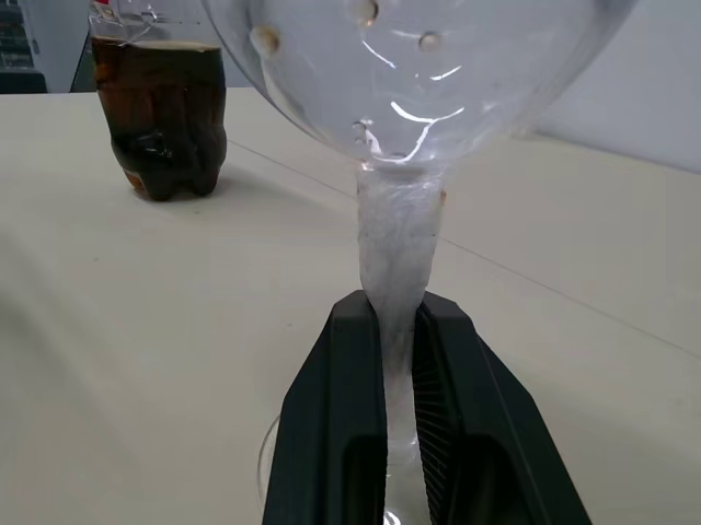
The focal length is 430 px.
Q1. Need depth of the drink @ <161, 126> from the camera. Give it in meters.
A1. 0.245 meters

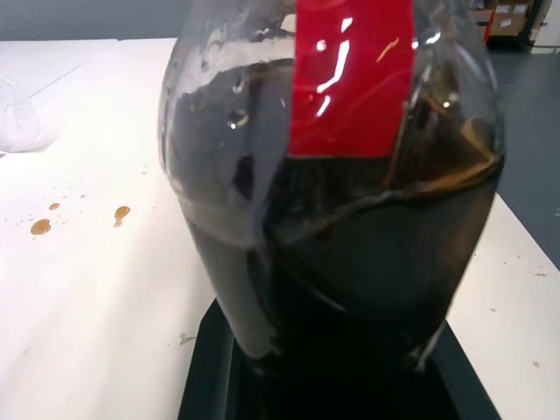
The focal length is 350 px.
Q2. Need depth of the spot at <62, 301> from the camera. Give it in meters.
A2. 0.165 meters

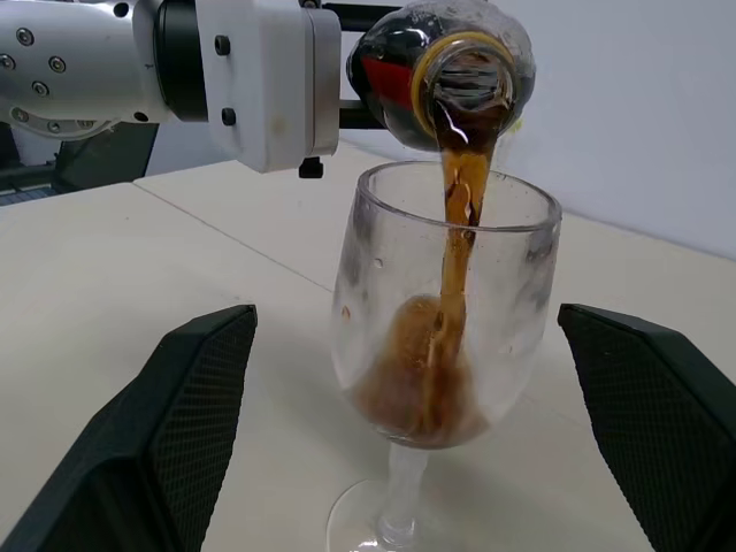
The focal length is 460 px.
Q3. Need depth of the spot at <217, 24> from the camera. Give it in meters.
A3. 0.129 meters

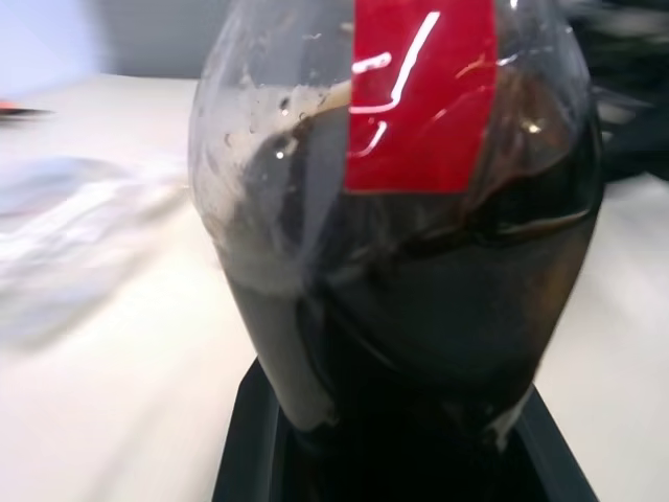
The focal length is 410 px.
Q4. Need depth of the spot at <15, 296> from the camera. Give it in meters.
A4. 0.225 meters

